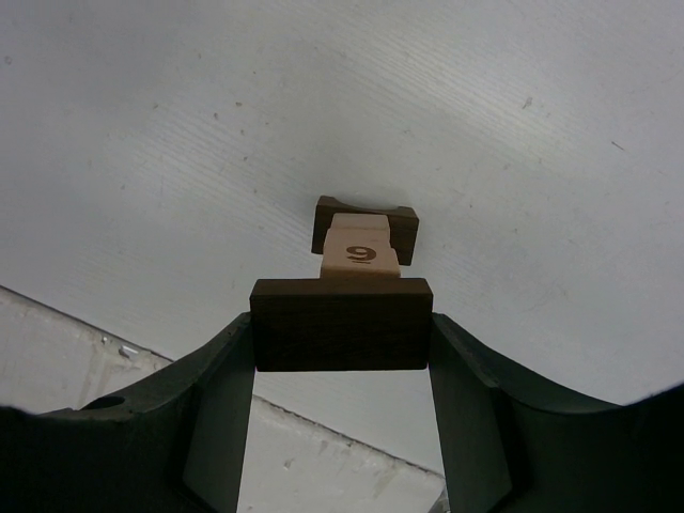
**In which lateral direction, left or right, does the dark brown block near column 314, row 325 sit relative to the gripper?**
left

